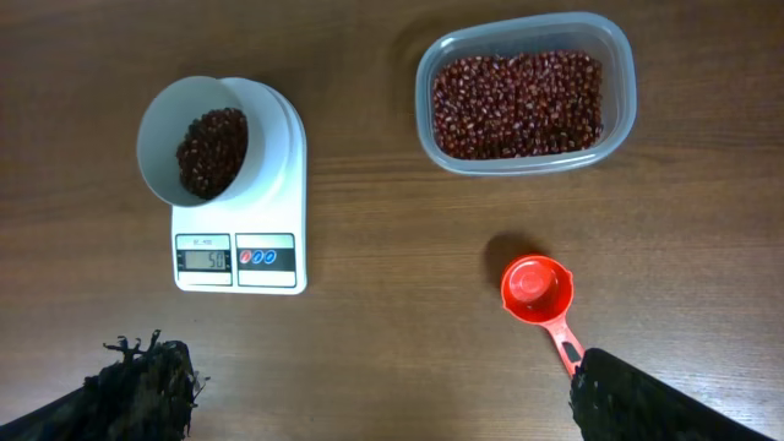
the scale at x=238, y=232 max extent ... 21.4 cm
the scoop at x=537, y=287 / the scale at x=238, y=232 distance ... 29.7 cm
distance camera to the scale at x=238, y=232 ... 41.1 cm
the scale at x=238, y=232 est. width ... 14.2 cm
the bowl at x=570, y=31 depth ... 30.7 cm
